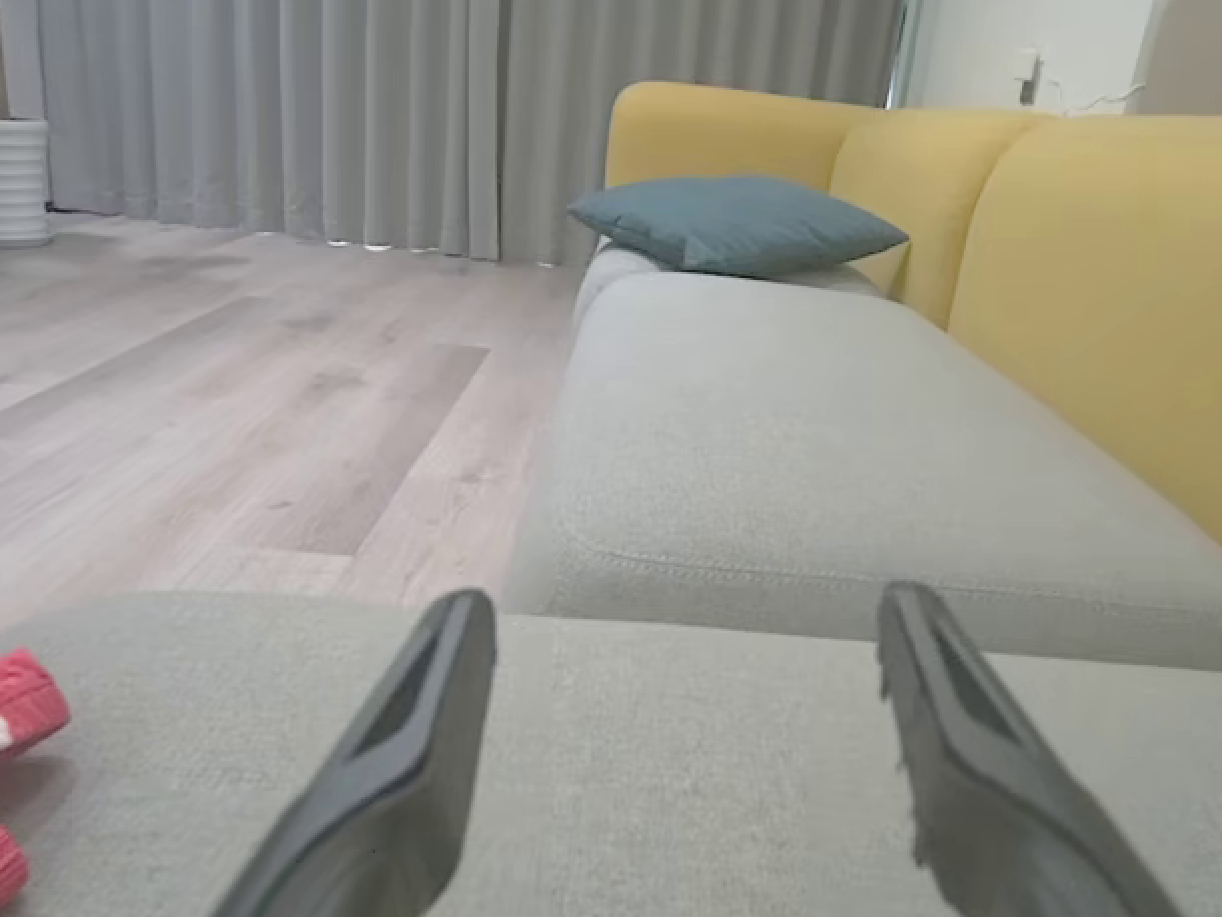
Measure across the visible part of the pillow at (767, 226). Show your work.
True size: about 57.0 cm
Edge pixels: (590, 226), (895, 226)
Size in the image = 895 - 590 = 305 px
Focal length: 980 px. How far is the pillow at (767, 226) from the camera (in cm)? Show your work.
Depth = focal length * true size / size in the image = 980 * 57.0 / 305 = 183.1 cm
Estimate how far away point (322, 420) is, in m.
1.785
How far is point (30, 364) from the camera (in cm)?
189.2
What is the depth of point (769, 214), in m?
1.749
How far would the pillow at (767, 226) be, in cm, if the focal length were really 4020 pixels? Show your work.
Depth = focal length * true size / size in the image = 4020 * 57.0 / 305 = 751.3 cm
